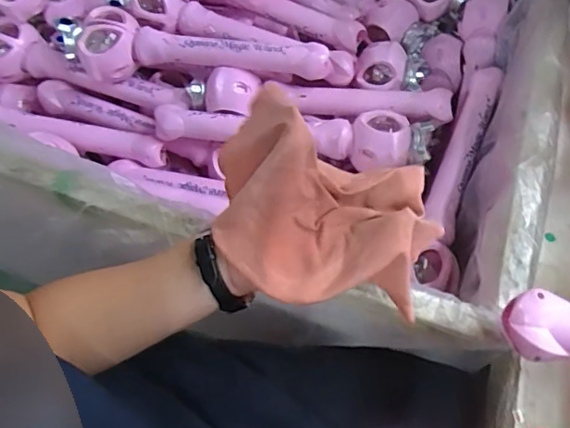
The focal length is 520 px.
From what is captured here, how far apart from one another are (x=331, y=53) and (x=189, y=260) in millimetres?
413

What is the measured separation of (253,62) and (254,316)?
0.324 m

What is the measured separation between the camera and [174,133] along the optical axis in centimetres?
68.4

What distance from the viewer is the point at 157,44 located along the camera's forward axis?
67.9cm

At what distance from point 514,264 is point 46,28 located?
0.765m

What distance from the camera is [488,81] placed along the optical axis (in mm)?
666

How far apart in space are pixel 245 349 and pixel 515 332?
276 millimetres

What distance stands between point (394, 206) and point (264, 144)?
0.111 metres

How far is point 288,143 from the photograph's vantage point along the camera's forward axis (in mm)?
372

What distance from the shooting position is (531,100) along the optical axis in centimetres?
51.5

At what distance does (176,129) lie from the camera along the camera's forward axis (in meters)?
0.679

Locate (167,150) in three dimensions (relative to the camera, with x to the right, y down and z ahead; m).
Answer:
(-0.167, -0.092, 0.739)

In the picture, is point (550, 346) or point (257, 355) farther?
point (257, 355)

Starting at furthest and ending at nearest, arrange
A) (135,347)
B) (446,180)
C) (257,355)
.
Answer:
(446,180), (257,355), (135,347)

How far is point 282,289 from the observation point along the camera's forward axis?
1.226 ft

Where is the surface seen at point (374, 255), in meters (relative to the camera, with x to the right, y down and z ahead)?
(0.063, 0.028, 0.365)

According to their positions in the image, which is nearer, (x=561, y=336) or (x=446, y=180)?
(x=561, y=336)

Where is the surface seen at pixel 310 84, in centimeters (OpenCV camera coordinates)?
(3.5, -17.6, 69.1)

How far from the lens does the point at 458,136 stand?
2.193 ft

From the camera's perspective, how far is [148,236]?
1.568 ft

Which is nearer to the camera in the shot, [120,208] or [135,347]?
[135,347]

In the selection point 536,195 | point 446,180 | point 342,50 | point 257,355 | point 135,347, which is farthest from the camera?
point 342,50

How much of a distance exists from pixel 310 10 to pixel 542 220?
0.458 m
